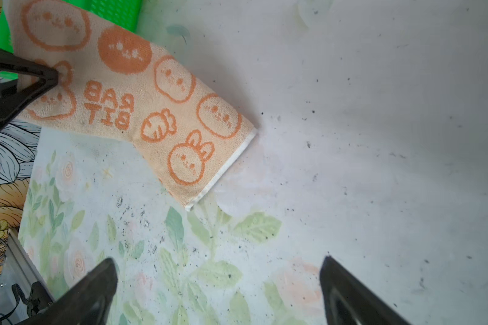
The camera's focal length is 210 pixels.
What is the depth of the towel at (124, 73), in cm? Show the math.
Real span ≈ 12.3 cm
Opposite edges: (91, 134), (143, 39)
Span in pixels = √((143 − 91)² + (134 − 39)²) = 108 px
Distance = focal length × real span / span in pixels = 210 × 12.3 / 108 = 23.9 cm
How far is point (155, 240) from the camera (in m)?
0.29
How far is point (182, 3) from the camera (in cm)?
30.8
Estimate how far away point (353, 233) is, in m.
0.18
